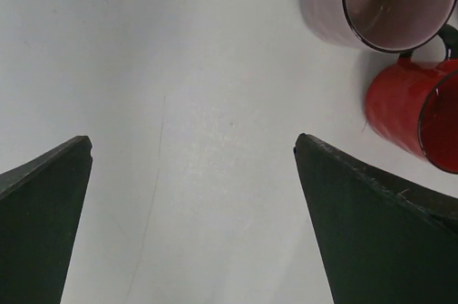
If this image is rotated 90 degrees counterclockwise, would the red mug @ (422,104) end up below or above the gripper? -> above
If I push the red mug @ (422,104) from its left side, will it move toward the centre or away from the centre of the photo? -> away from the centre
